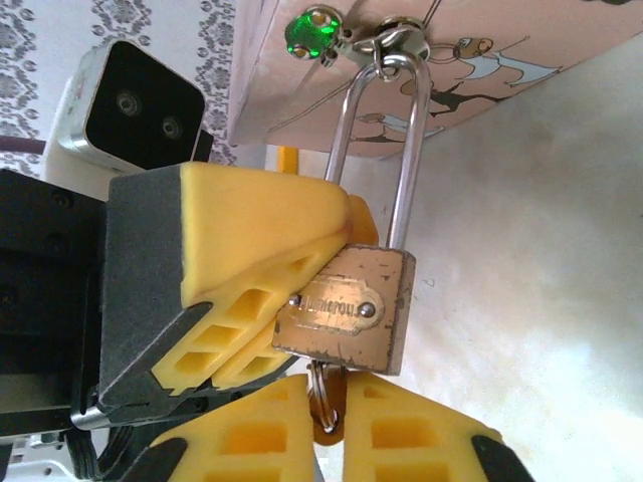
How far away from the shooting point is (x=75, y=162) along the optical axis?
0.140 m

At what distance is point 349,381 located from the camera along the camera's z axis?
8.4cm

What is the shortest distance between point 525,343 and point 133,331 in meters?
0.112

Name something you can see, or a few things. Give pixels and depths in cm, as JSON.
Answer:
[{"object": "brass padlock", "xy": [347, 306], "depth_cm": 8.1}, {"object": "key", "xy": [324, 412], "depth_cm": 8.2}, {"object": "hasp", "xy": [387, 40], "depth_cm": 9.7}]

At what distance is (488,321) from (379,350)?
0.079 meters

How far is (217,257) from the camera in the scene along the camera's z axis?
0.074 meters

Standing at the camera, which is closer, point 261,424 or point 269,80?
point 261,424

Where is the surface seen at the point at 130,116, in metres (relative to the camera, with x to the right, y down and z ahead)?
(-0.069, -0.046, 0.142)

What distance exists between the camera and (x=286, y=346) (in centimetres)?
8.5

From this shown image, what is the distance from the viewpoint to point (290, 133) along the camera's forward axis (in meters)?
0.176

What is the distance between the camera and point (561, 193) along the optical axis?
0.114 meters

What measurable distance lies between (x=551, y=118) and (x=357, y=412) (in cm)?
10.5

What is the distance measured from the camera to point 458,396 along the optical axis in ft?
0.495

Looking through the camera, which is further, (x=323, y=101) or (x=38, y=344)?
(x=323, y=101)

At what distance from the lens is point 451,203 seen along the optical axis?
0.532 ft

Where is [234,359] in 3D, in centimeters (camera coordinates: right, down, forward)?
(-2.2, 2.9, 10.0)

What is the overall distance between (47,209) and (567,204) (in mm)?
148

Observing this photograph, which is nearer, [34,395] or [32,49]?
[34,395]
